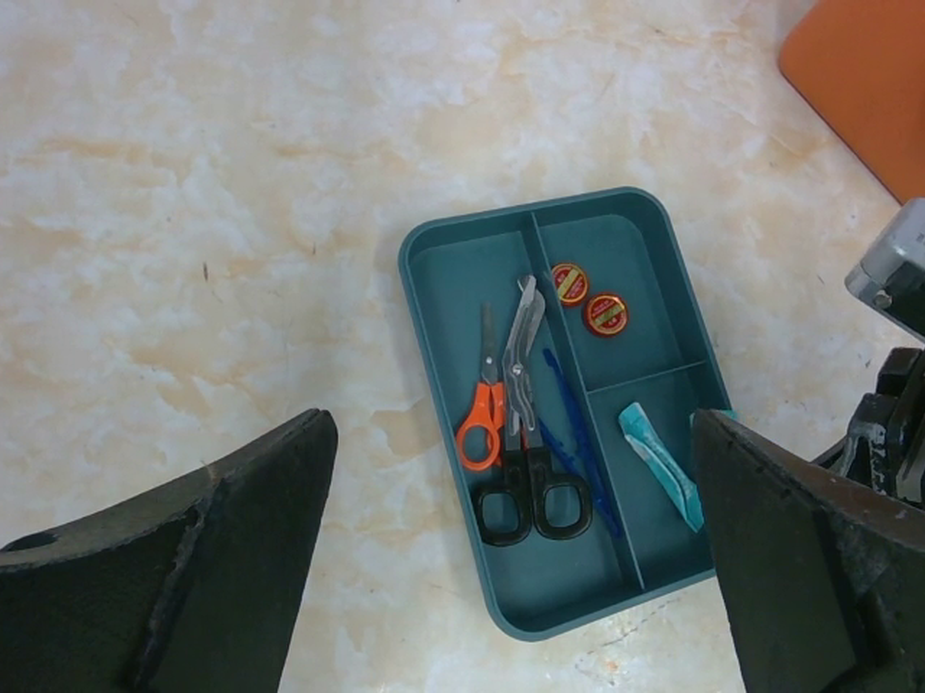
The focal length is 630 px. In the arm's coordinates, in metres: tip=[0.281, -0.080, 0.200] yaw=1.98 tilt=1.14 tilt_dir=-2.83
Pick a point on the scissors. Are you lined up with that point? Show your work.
Scissors: at (484, 417)
Going straight down, the gripper lands at: (437, 475)
Gap right in the image ≈ 0.023 m
Gap up in the image ≈ 0.030 m
Image right, in the arm's axes = (cos(yaw), sin(yaw)) = (cos(1.98), sin(1.98)) = (-0.398, 0.917)
Image up, in the arm's axes = (-sin(yaw), cos(yaw)) = (-0.917, -0.398)
Move = gap right × image right + gap up × image up = 0.023 × (-0.398, 0.917) + 0.030 × (-0.917, -0.398) = (-0.037, 0.009) m
New position = tip + move = (0.281, -0.080) + (-0.037, 0.009) = (0.244, -0.071) m
Length of the move = √((-0.037)² + 0.009²) = 0.038 m
Lined up (within 0.02 m)? 0.038 ≥ 0.02, so no
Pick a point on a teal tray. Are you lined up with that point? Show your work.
Teal tray: at (557, 583)
Going straight down, the gripper lands at: (437, 475)
Gap right in the image ≈ 0.063 m
Gap up in the image ≈ -0.055 m
Image right, in the arm's axes = (cos(yaw), sin(yaw)) = (cos(1.98), sin(1.98)) = (-0.398, 0.917)
Image up, in the arm's axes = (-sin(yaw), cos(yaw)) = (-0.917, -0.398)
Move = gap right × image right + gap up × image up = 0.063 × (-0.398, 0.917) + (-0.055) × (-0.917, -0.398) = (0.025, 0.080) m
New position = tip + move = (0.281, -0.080) + (0.025, 0.080) = (0.306, 0.000) m
Length of the move = √(0.025² + 0.080²) = 0.084 m
Lined up (within 0.02 m)? 0.084 ≥ 0.02, so no
